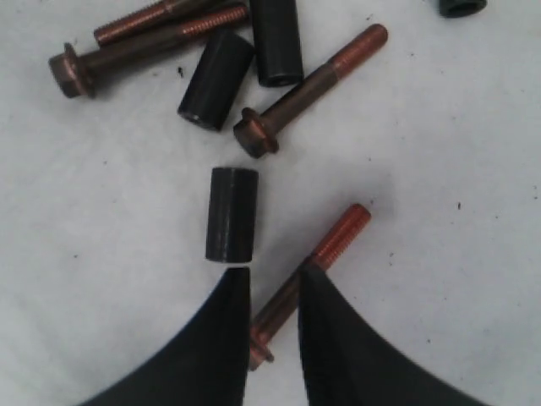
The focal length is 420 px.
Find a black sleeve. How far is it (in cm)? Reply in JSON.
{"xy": [230, 214], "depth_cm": 15.0}
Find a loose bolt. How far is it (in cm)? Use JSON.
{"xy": [334, 241], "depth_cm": 16.3}
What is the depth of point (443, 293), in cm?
17.7
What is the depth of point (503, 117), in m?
0.18
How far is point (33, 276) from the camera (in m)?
0.15
